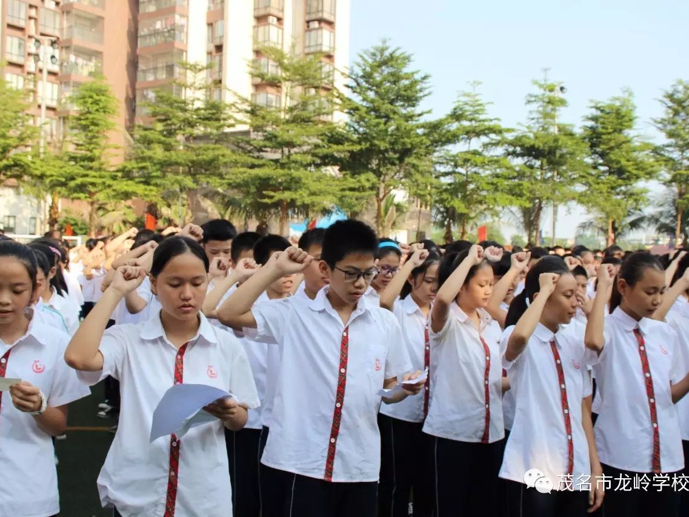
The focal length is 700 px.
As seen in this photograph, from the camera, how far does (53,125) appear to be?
3628 centimetres

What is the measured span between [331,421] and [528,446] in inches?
38.3

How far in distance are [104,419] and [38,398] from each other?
4.75 meters

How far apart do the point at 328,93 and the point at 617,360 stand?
855 inches

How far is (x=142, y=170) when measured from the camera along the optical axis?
2507 centimetres

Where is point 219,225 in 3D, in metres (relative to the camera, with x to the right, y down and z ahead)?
(-0.80, -0.21, 4.48)

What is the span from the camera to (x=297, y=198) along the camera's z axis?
885 inches

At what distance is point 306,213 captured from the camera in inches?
959

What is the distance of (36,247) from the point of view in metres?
3.76

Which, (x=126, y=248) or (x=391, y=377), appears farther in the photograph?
(x=126, y=248)

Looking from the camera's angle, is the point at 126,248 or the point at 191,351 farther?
the point at 126,248

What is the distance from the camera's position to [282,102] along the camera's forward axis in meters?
33.1

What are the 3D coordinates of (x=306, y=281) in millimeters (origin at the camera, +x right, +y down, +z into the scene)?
(-189, 116, 3536)

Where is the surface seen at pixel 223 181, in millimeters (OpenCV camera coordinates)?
(-4070, -2598, 23691)

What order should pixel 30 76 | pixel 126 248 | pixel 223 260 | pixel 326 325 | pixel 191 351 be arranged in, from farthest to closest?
pixel 30 76, pixel 126 248, pixel 223 260, pixel 326 325, pixel 191 351

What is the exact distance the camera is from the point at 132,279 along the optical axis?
89.0 inches

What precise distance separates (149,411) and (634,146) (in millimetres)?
25097

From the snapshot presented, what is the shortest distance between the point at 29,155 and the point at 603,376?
22.9m

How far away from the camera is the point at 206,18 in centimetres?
3407

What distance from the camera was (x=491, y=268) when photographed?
12.0ft

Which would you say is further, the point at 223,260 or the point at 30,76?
the point at 30,76

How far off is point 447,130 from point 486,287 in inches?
820

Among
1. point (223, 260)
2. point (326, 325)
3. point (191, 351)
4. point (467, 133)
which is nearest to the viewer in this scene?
point (191, 351)
